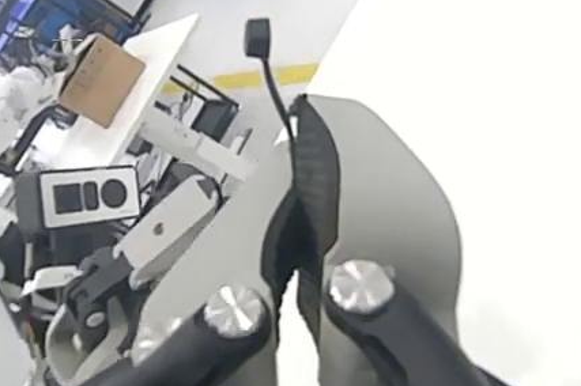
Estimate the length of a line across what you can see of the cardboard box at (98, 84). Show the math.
True size: about 22.1 cm
Opposite edges: (79, 114), (121, 49)
Apparent size = sqrt((121 - 79)^2 + (114 - 49)^2) = 77 px
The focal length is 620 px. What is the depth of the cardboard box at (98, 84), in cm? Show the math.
Distance = focal length * true size / apparent size = 620 * 22.1 / 77 = 177.9 cm
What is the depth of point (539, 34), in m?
0.477
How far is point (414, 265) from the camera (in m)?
0.095
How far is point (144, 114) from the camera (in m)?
1.587
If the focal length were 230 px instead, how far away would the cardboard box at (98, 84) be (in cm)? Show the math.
Distance = focal length * true size / apparent size = 230 * 22.1 / 77 = 66.0 cm
